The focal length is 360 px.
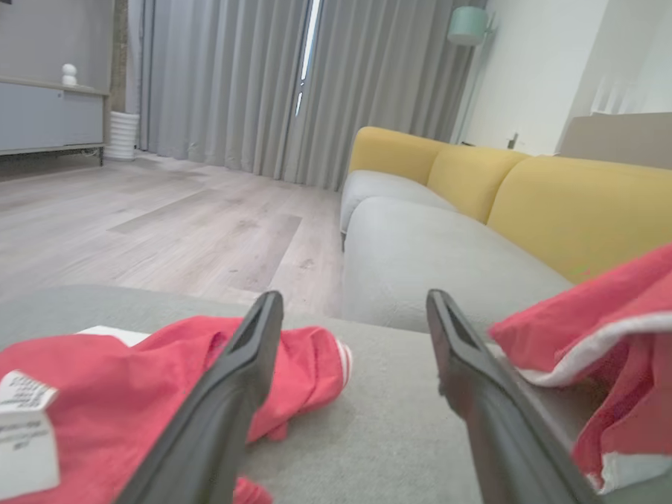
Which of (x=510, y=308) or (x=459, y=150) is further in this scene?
(x=459, y=150)

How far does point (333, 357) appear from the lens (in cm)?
26.4

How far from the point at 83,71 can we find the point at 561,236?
3.235m

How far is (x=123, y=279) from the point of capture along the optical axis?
118.3cm

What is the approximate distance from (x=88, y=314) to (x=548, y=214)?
4.218ft

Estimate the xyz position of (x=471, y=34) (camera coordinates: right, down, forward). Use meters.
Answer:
(1.040, -1.665, 2.803)

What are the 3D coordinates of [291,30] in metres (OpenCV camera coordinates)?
(-0.389, -1.960, 3.321)

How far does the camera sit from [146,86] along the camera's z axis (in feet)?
11.302

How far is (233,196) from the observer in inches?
101.68

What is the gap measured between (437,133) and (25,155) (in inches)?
128.28

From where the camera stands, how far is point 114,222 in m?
1.644

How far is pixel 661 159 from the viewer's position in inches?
45.01

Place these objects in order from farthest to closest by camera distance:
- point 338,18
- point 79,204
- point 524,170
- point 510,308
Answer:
point 338,18 > point 79,204 > point 524,170 > point 510,308

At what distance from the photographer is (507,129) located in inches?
91.49

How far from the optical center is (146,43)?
3347mm

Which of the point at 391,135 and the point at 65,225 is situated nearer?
the point at 65,225

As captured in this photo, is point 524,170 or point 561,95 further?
point 561,95

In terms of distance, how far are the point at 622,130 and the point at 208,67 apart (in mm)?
3285

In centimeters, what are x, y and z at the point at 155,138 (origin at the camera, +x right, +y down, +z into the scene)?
(-170.4, -107.1, 357.1)

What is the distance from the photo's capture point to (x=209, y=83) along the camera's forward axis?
11.329 feet

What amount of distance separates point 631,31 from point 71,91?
2917mm

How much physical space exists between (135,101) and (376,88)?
87.08 inches

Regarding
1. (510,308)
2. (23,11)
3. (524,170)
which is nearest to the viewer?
(510,308)
